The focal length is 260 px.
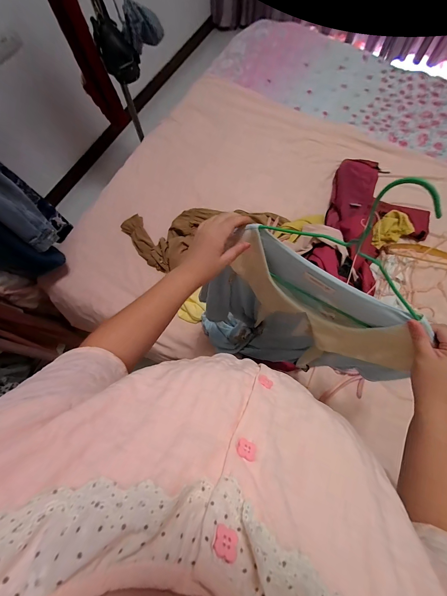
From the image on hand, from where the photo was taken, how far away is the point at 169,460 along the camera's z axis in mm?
185

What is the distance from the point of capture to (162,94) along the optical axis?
1.788 m

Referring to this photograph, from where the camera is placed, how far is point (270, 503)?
177 millimetres

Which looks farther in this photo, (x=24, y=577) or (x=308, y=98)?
(x=308, y=98)

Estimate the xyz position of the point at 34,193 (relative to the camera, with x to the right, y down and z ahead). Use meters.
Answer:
(-0.623, -0.344, 0.845)

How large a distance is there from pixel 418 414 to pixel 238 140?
1.069 metres

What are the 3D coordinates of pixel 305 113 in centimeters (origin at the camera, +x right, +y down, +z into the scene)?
(34.2, -76.9, 107.0)

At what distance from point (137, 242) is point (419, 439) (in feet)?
3.022

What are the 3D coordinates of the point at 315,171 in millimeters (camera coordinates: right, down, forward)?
(365, -503, 1023)

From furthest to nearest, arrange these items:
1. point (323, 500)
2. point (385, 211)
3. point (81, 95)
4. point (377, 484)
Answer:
point (81, 95)
point (385, 211)
point (377, 484)
point (323, 500)

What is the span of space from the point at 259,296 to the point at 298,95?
106.5cm

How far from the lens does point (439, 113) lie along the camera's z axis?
107.3 cm

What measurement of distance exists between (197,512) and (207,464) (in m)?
0.030

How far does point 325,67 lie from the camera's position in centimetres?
116.6

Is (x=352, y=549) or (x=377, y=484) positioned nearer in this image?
(x=352, y=549)

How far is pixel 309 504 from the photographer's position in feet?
0.605

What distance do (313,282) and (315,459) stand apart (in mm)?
275

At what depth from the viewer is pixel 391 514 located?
0.645 feet

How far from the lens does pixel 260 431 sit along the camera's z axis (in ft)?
0.735

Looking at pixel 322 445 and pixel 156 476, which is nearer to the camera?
pixel 156 476

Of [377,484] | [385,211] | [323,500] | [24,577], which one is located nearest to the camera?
[24,577]

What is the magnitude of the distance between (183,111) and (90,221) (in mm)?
566

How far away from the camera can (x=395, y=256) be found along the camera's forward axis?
900 mm
